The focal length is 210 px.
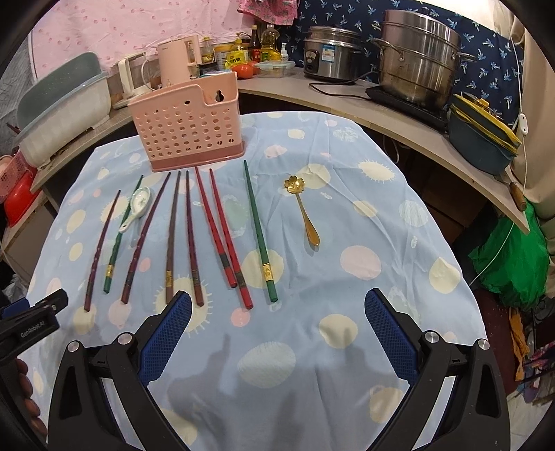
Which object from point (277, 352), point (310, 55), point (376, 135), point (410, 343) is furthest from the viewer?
point (310, 55)

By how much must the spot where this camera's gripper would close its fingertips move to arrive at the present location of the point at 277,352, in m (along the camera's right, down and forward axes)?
(-0.003, 0.066, 0.036)

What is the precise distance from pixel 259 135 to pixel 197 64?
0.639 m

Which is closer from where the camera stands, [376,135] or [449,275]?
[449,275]

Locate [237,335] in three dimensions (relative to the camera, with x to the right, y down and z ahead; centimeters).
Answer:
(-3.8, 9.2, 17.7)

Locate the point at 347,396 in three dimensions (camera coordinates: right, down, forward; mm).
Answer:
(57, 136, 136)

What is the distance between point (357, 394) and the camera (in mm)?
136

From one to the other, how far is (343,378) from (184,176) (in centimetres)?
36.0

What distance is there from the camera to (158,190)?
31.0 cm

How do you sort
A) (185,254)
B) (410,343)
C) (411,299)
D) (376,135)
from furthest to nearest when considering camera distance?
1. (376,135)
2. (185,254)
3. (411,299)
4. (410,343)

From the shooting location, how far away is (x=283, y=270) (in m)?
0.219

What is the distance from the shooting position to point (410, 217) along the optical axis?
259 mm

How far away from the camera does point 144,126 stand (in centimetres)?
27.7

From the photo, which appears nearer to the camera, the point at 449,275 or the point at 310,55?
the point at 449,275

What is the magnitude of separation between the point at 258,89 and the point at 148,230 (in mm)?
604

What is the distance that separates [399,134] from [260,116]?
324mm

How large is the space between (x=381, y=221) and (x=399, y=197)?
6.6 cm

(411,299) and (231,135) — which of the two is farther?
(231,135)

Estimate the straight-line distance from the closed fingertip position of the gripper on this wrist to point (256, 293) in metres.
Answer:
0.082

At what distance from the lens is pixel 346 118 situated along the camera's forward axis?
0.471 meters

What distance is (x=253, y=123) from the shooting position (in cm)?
42.3

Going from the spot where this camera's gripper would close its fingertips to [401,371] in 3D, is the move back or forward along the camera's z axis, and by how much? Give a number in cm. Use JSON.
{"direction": "back", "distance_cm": 6.6}

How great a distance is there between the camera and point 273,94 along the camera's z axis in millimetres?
567

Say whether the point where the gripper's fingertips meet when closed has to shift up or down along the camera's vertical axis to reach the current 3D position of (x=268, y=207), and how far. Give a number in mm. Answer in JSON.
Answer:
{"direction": "up", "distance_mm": 70}

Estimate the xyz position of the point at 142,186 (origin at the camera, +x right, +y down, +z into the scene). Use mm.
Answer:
(-247, -84, 324)

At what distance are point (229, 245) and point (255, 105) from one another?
66.8 cm

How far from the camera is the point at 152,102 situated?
245 millimetres
